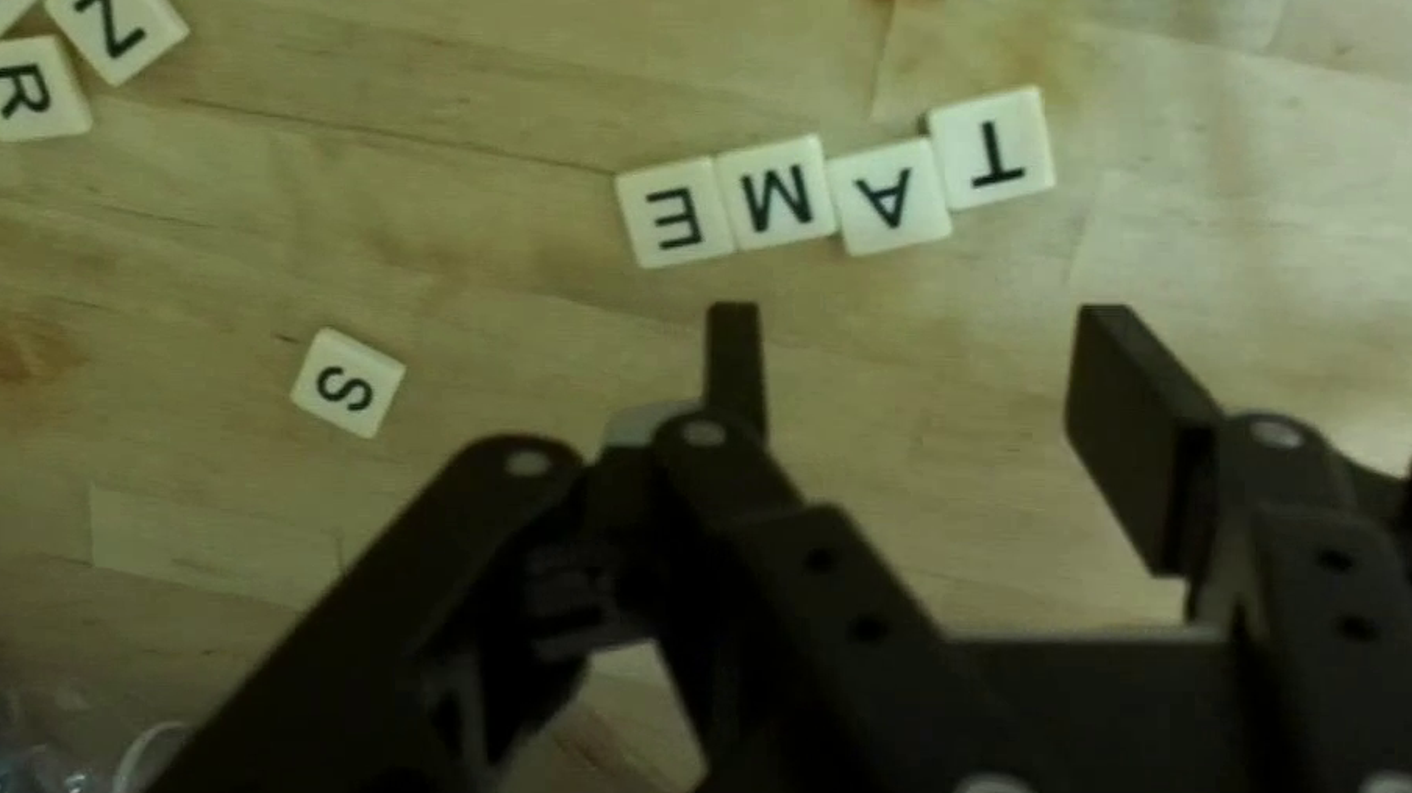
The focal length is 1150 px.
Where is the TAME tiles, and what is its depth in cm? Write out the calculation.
Position in the image: (847, 188)
Opposite edges: (629, 239), (1051, 149)
Apparent span = √((1051 − 629)² + (239 − 149)²) = 431 px
Real span ≈ 7.6 cm
Depth = focal length × real span / apparent span = 1150 × 7.6 / 431 = 20.3 cm
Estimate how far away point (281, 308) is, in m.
0.230
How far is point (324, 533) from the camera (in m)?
0.254
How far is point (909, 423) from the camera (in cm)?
22.4
